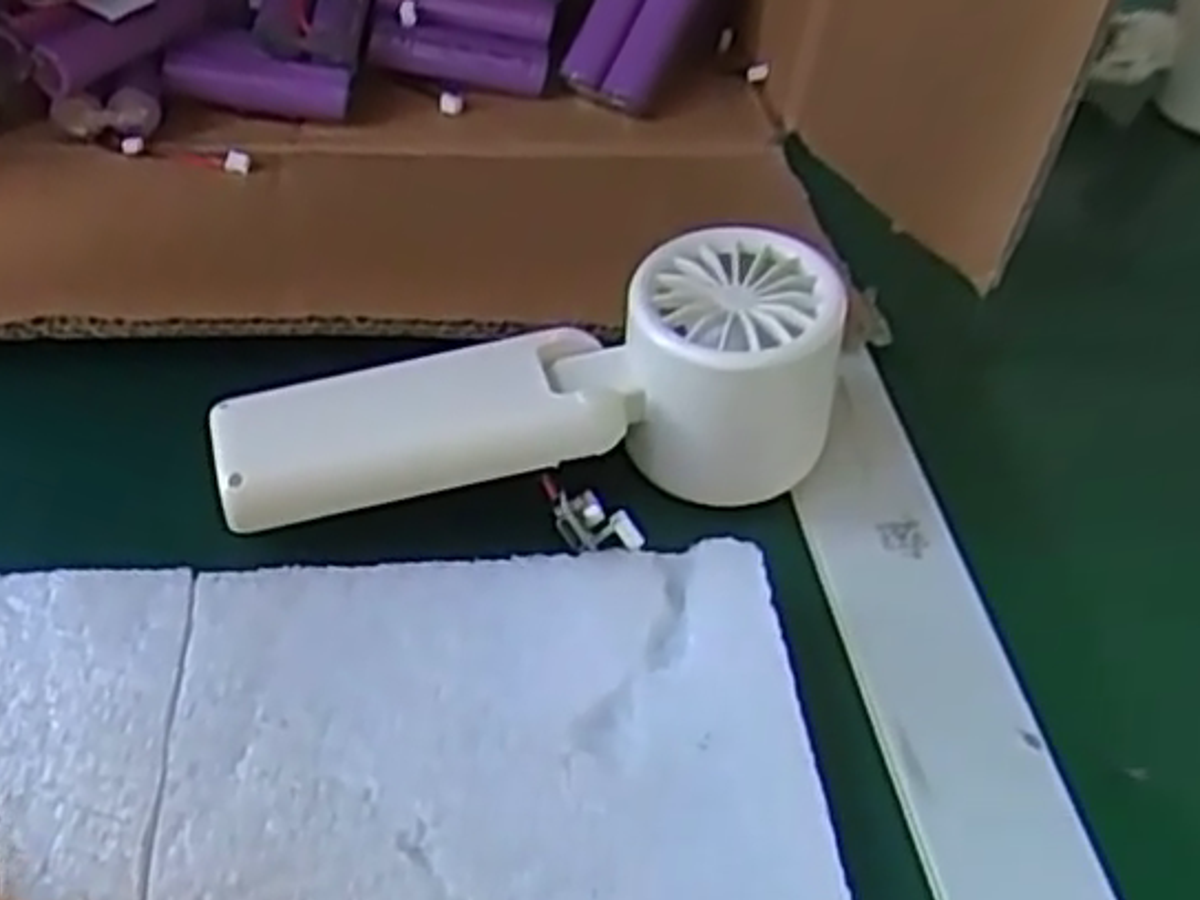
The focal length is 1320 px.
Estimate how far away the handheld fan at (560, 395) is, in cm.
35.4
